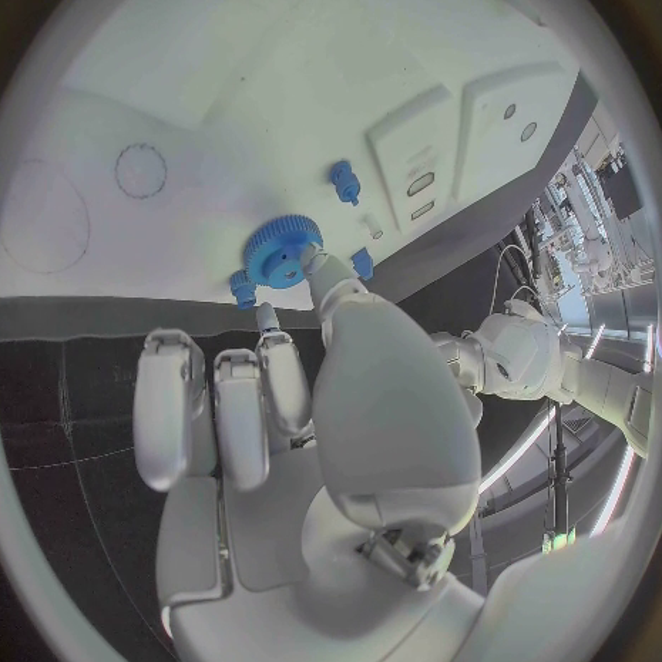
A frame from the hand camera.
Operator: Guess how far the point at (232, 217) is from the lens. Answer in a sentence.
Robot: The camera is 9.4cm from the point at (232, 217).
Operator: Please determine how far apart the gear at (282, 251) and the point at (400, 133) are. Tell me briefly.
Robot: Estimated: 9.2cm.
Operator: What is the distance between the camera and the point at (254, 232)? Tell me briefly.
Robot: Somewhere near 11.3cm.
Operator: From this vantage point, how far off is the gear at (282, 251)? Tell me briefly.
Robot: Depth: 12.0cm.
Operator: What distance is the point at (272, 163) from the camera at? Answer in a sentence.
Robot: I'd say 7.8cm.
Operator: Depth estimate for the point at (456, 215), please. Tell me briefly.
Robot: About 20.1cm from the camera.
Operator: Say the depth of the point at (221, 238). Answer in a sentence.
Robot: It's 10.3cm away.
